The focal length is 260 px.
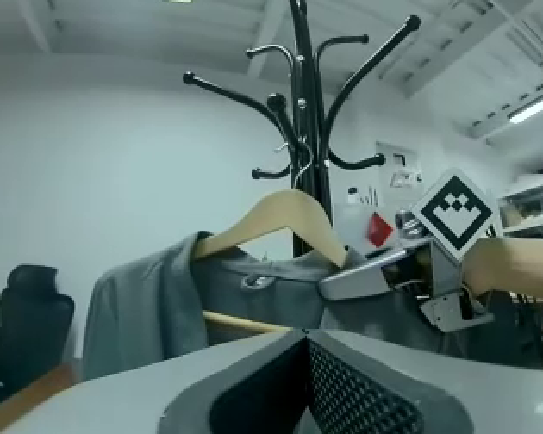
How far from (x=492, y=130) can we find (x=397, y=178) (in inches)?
77.98

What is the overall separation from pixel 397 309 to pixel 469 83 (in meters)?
2.861

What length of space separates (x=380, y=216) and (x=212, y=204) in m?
1.008

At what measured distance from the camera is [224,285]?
0.965 feet

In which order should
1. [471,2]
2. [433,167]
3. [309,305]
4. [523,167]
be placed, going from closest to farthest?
[309,305]
[471,2]
[433,167]
[523,167]

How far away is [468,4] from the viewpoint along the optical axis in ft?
3.824

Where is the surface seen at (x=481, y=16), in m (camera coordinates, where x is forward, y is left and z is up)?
(1.209, -1.515, 1.450)

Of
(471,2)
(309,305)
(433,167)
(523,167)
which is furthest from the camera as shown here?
(523,167)

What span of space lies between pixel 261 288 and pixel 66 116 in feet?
6.430

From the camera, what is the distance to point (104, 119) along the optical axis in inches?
60.51

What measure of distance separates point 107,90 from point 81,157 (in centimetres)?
53.3

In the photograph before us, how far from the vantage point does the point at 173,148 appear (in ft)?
5.362

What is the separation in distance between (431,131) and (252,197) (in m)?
1.806

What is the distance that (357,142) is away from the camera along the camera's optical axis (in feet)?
6.446

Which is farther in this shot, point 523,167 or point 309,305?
point 523,167

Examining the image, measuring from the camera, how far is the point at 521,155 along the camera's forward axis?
2460 mm

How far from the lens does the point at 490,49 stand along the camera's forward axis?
4.873 feet

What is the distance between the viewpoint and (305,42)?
1.260 feet

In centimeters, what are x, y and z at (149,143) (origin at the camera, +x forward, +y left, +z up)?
(159.6, 80.9, 46.7)

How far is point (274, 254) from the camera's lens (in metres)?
1.681

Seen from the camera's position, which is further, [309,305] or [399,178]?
[399,178]

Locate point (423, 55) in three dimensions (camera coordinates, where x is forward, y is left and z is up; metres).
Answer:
(1.735, -1.274, 1.360)
